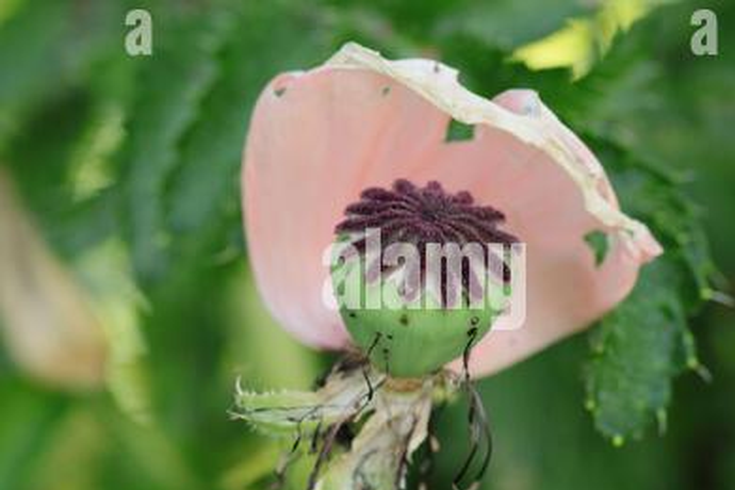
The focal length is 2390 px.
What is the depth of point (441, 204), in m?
0.343
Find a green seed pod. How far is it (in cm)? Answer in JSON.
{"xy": [408, 321], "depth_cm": 33.5}
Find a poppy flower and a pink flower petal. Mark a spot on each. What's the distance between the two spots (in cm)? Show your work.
Poppy flower: at (417, 198), depth ≈ 34.4 cm
Pink flower petal: at (409, 144), depth ≈ 35.5 cm
Difference across the image ≈ 0.9 cm
Depth difference = 35.5 - 34.4 = 1.1 cm
Total distance = √(difference across the image² + depth difference²) = √(0.9² + 1.1²) = 1.4 cm
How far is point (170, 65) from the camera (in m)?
0.435
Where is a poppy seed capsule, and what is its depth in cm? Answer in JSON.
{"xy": [419, 276], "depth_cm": 33.8}
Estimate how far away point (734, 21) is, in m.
0.497
